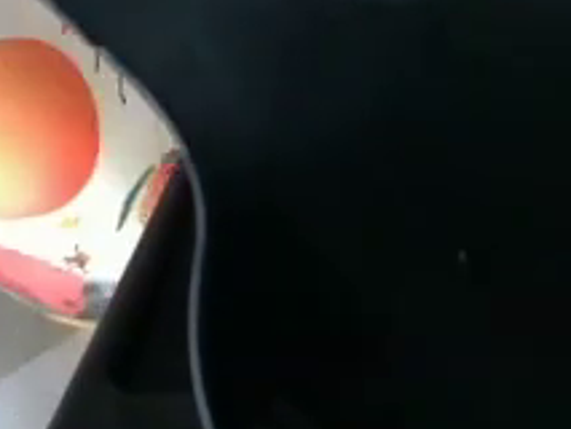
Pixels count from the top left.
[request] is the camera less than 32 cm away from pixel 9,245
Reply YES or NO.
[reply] YES
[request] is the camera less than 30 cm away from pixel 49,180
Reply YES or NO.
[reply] YES
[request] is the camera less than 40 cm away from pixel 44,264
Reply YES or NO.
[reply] YES
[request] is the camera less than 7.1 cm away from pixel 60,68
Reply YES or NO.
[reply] NO
